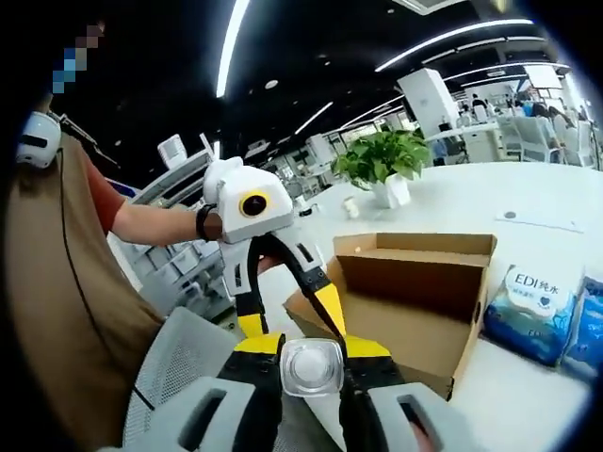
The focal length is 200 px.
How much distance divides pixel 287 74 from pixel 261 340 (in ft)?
12.391

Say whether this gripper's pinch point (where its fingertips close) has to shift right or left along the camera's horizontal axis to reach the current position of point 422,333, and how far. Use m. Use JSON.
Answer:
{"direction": "right", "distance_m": 0.154}

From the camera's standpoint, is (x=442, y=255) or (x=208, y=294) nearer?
(x=442, y=255)

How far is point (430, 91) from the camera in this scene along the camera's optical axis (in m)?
3.164

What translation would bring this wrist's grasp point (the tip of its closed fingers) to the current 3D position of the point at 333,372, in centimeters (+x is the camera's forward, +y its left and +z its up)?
(-5.2, 0.2, -0.3)

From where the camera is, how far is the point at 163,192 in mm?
2125

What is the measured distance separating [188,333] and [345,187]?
1529 mm

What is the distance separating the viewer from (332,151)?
5.555 meters

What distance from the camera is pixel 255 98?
2819 mm

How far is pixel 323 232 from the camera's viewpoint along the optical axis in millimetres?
846

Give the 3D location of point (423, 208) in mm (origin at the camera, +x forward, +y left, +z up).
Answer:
(597, -382, 117)

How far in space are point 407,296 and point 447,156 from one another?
13.924 feet

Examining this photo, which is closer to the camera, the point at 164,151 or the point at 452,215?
the point at 452,215

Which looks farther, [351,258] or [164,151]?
[164,151]

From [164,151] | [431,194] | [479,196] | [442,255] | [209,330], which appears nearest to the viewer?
[209,330]

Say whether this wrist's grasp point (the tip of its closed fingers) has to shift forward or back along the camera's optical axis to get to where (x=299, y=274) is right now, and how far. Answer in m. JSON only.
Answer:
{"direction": "forward", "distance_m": 0.054}

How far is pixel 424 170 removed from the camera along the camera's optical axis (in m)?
1.000

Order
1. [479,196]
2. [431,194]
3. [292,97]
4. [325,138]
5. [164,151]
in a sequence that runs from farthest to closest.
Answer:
[325,138] > [292,97] > [164,151] > [431,194] > [479,196]

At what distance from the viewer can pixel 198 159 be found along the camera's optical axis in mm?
1900

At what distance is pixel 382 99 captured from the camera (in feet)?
14.956

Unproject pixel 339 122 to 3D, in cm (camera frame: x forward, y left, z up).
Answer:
(512.9, -84.2, 358.3)

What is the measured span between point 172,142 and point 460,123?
207.37 inches

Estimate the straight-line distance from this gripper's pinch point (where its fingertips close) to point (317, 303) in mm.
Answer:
44

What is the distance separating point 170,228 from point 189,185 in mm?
3328

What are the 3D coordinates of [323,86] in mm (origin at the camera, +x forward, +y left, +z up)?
(3371, -268, 3444)

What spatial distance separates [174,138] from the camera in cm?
172.7

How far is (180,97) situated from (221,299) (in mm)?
2785
